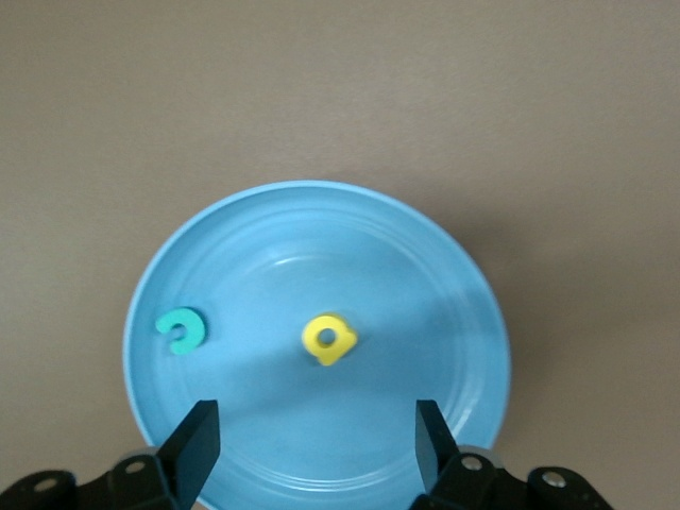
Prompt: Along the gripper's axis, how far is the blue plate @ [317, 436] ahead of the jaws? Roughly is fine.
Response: 0.07 metres more.

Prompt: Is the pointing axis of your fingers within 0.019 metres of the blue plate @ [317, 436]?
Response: no

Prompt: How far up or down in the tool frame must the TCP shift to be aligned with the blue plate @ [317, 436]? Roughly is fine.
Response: The gripper should go 0.04 metres down.

